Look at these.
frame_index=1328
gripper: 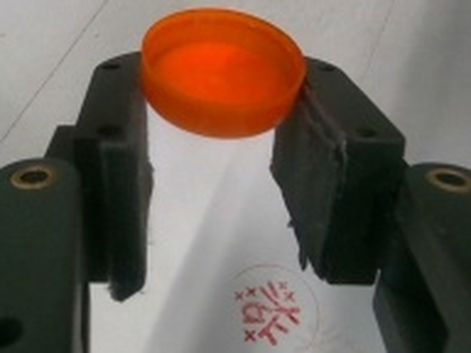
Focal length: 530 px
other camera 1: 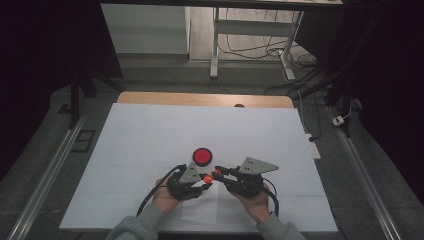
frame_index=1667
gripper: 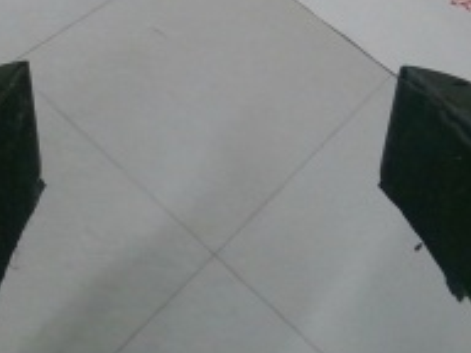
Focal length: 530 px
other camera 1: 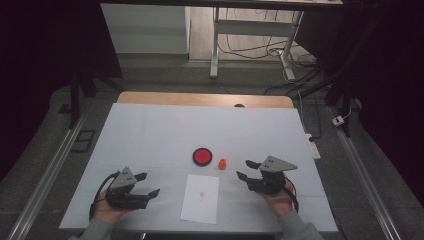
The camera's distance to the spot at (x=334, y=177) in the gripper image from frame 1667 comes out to 16.0 centimeters.
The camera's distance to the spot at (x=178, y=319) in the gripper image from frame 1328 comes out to 13.2 centimeters.
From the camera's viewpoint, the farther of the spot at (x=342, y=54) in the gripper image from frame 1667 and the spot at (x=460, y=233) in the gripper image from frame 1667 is the spot at (x=342, y=54) in the gripper image from frame 1667.
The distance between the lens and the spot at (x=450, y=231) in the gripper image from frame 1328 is 7.0 centimeters.
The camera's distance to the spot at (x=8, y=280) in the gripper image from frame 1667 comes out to 12.9 centimeters.
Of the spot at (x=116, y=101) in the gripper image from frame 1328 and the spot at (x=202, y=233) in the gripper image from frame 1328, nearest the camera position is the spot at (x=116, y=101) in the gripper image from frame 1328.
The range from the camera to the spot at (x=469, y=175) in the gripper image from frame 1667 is 8.8 centimeters.
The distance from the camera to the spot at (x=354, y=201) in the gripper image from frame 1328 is 8.5 centimeters.
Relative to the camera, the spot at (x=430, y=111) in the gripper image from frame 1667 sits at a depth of 9.7 centimeters.
